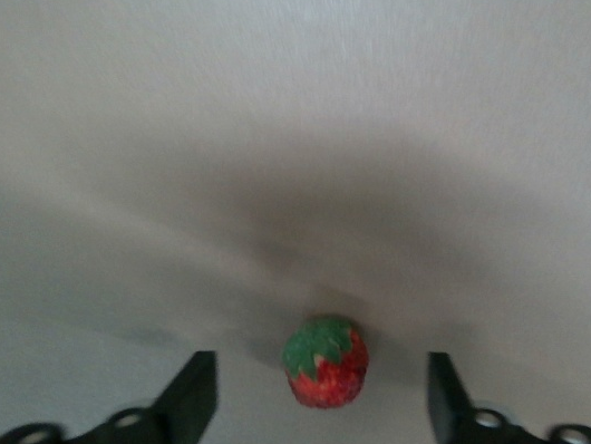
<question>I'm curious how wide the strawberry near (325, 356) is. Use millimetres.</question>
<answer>30 millimetres</answer>
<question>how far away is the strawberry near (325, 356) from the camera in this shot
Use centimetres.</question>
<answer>15 centimetres</answer>
